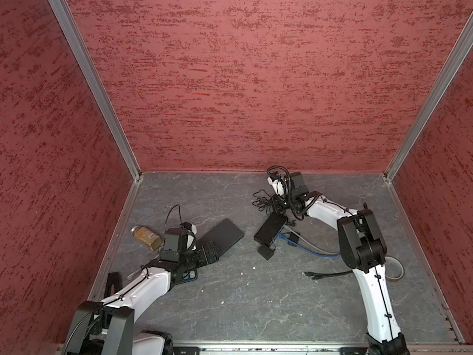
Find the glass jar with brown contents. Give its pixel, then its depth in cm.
(150, 239), 95.7 cm
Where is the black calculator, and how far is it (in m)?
(190, 273), 0.907 m
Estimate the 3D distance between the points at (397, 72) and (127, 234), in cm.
113.8
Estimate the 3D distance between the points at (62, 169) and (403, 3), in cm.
110.4
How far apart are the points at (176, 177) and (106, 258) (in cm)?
44.2
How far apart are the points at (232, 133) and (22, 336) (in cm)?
89.7
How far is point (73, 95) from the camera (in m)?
0.84
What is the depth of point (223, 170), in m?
1.27
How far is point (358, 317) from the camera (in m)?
0.84
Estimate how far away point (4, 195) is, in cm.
60.1
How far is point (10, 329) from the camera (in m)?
0.62
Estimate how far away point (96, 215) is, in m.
0.96
